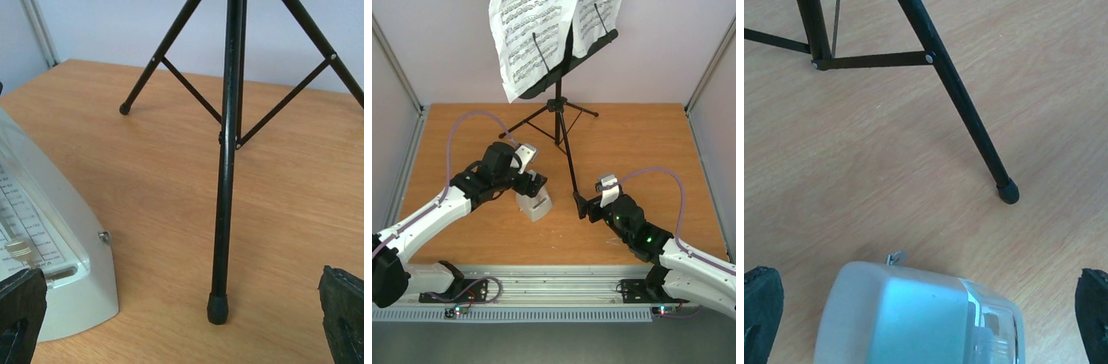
**Question:** Say the move that gets the fingers lined up with the metronome @ (913, 324). I need it in centimeters. Number only. Use signs: + is right and down.
**Answer:** -0.4, 0.1

**Question:** From this vantage point, how far off is the metronome @ (913, 324)? I need it in centimeters. Number only.
**Answer:** 8.5

